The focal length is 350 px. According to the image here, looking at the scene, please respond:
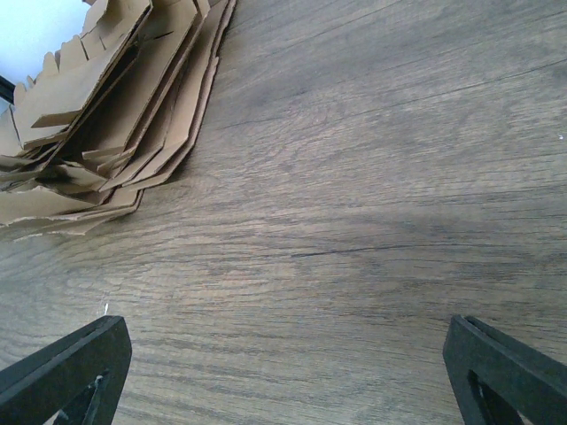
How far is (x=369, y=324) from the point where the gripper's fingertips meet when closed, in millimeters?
109

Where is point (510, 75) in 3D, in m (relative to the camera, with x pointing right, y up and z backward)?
(0.144, 0.086, -0.215)

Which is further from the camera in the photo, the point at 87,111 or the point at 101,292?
the point at 87,111

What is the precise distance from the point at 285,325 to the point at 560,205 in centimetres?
16.1

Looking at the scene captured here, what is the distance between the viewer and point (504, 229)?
17.8cm

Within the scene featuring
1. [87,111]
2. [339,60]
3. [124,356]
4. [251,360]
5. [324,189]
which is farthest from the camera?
[87,111]

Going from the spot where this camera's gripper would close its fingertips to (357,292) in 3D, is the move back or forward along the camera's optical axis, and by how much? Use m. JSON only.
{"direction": "forward", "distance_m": 0.106}

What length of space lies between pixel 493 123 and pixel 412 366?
149mm

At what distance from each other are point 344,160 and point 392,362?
0.138 metres

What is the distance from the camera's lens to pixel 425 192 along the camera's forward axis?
20.8 cm

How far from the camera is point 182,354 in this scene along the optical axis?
0.244m

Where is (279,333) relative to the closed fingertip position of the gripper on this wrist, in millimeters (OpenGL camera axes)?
(-3, -41, -119)

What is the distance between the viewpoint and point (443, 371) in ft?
0.534

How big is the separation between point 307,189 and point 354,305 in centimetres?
9.3

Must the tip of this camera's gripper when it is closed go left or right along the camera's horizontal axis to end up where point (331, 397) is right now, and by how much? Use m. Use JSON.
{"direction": "right", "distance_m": 0.025}

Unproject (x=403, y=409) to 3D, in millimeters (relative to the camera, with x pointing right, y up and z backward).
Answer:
(58, -94, -164)

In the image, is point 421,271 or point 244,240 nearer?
point 421,271

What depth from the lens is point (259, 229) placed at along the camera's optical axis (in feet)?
0.857

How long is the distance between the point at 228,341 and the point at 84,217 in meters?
0.201

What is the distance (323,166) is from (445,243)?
0.340 ft

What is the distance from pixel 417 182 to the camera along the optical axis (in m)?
0.214

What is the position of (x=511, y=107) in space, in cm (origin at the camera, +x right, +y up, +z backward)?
(13.8, 6.3, -20.6)

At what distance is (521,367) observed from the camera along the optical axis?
0.065 m

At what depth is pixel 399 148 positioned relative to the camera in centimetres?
23.2

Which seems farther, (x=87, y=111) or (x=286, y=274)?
(x=87, y=111)

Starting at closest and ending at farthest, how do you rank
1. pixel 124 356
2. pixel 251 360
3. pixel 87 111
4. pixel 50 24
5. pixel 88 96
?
pixel 124 356, pixel 251 360, pixel 88 96, pixel 87 111, pixel 50 24

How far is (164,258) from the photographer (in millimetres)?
301
